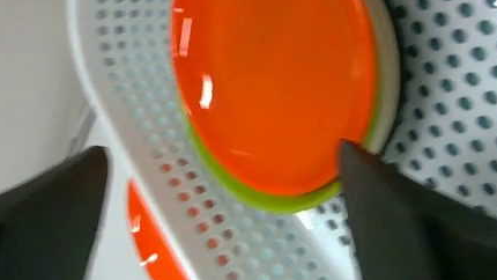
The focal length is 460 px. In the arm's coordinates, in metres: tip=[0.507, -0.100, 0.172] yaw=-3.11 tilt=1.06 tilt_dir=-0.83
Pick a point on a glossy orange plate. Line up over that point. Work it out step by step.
Glossy orange plate: at (274, 46)
Going straight down, the gripper lands at: (369, 117)
Error right in the picture ≈ -0.056 m
Error up in the picture ≈ 0.030 m
Picture right, in the arm's axes = (cos(yaw), sin(yaw)) = (cos(-3.11), sin(-3.11)) = (-1.000, -0.032)
Picture up, in the arm's axes = (-sin(yaw), cos(yaw)) = (0.032, -1.000)
Move = error right * picture right + error up * picture up = -0.056 * (-1.000, -0.032) + 0.030 * (0.032, -1.000) = (0.057, -0.028) m
Goal = tip + move = (0.507, -0.100) + (0.057, -0.028) = (0.564, -0.128) m
Length of the move = sqrt(0.057^2 + (-0.028)^2) = 0.064 m
Lined up before moving (within 0.02 m)? 0.064 >= 0.02, so no
